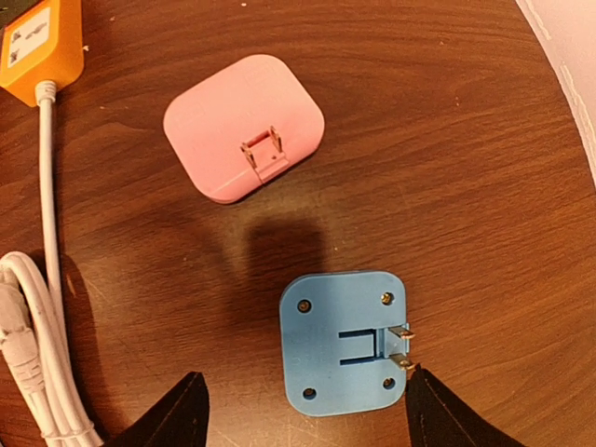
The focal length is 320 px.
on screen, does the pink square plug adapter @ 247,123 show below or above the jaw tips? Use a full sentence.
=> In the photo, the pink square plug adapter @ 247,123 is above the jaw tips.
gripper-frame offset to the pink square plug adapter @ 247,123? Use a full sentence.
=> It's 2.6 cm to the left, 7.3 cm up and 7.6 cm forward.
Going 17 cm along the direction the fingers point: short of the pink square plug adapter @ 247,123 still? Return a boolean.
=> false
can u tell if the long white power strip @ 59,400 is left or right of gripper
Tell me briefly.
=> Left, as far as I can tell.
